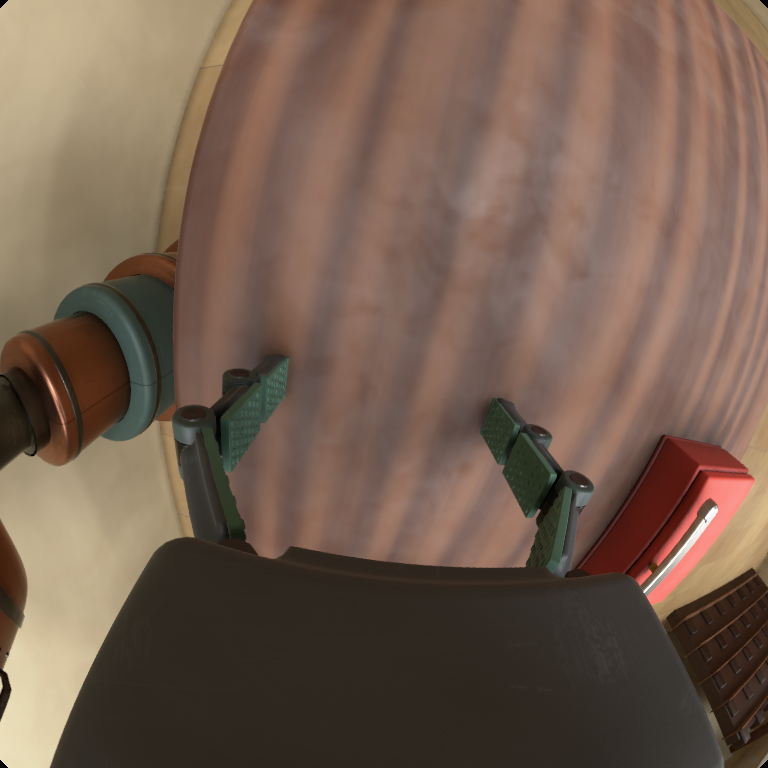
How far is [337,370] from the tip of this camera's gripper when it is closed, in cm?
3.4

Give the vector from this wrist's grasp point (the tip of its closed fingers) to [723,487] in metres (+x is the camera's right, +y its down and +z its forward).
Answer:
(0.263, 0.070, -0.027)

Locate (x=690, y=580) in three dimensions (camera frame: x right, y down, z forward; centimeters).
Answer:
(357.3, 229.1, 203.4)

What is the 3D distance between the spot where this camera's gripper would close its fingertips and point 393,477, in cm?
5.7

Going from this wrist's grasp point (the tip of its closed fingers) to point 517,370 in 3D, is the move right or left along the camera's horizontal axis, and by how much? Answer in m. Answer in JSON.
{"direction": "right", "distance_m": 0.073}

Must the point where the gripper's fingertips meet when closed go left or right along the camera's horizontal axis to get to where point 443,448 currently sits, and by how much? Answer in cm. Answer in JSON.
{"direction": "right", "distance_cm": 3.3}

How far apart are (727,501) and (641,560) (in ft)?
0.325

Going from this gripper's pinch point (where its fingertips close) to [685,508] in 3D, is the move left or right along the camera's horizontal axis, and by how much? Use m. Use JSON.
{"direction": "right", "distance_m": 0.220}

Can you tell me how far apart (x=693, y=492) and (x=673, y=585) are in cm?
16.6

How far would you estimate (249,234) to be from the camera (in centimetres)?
14.5

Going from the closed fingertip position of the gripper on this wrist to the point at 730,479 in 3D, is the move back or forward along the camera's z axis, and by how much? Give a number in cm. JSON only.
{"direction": "back", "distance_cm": 2.8}

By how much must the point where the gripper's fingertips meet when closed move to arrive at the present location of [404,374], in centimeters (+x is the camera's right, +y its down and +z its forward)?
(0.8, -1.6, 0.4)

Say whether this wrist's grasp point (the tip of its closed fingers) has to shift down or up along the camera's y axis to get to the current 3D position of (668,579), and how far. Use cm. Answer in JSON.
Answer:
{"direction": "down", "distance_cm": 18.2}

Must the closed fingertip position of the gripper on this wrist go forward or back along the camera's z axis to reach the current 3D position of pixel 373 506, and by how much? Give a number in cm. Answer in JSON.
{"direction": "forward", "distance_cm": 4.0}

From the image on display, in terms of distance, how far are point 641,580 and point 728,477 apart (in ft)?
0.373

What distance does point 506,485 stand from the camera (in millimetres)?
205

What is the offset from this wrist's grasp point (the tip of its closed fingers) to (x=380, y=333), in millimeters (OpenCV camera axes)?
(-5, -37, -4)

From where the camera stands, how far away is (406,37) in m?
0.101

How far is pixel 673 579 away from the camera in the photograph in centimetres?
19.0

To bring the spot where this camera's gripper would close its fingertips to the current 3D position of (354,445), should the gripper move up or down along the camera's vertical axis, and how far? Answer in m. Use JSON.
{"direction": "down", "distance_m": 0.026}
